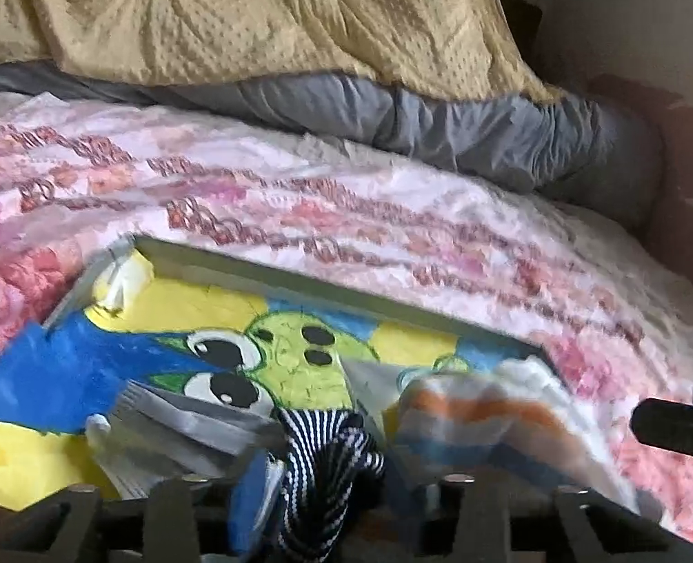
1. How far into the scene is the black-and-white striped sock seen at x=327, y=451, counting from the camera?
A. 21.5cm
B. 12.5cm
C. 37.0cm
A. 21.5cm
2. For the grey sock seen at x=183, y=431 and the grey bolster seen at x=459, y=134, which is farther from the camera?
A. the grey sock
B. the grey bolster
B. the grey bolster
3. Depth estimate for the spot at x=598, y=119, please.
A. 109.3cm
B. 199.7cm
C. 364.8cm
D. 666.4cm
A. 109.3cm
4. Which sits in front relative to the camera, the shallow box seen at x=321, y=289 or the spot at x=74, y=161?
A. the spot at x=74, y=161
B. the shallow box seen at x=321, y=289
B. the shallow box seen at x=321, y=289
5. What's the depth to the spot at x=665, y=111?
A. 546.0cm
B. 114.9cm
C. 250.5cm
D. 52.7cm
B. 114.9cm
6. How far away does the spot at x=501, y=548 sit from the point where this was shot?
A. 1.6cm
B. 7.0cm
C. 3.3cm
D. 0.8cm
B. 7.0cm
